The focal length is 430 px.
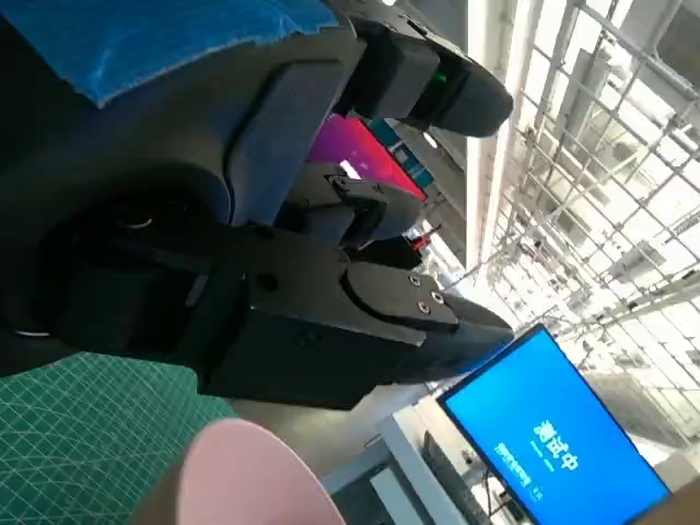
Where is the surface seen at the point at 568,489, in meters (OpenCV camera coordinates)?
(0.556, 0.568, 1.075)

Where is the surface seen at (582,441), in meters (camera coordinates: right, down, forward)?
(0.599, 0.452, 1.089)

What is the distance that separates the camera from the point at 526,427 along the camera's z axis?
1101 mm

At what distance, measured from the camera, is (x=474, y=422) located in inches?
43.45

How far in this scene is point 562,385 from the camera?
3.629 feet

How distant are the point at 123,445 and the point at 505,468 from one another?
103.8 centimetres

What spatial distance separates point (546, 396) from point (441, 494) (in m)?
0.372

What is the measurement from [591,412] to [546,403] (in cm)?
11.7

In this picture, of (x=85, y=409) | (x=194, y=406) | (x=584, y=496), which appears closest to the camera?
(x=85, y=409)

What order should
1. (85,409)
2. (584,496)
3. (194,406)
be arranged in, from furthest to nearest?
(584,496) > (194,406) > (85,409)

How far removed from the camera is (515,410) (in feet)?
3.624

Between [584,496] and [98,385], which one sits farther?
[584,496]

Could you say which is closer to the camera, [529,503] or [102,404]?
[102,404]

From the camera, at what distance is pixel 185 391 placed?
17.09 inches

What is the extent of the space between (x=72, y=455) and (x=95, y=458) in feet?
0.059

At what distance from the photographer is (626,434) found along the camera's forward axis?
3.560ft

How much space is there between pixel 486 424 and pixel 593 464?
0.931 feet

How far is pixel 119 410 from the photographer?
1.097ft

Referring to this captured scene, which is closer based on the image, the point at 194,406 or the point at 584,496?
the point at 194,406

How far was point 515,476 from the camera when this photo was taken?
3.569ft

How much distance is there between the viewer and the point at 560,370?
3.636ft

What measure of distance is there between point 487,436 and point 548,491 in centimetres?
20.0

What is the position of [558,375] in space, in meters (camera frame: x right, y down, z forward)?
(0.545, 0.287, 1.108)
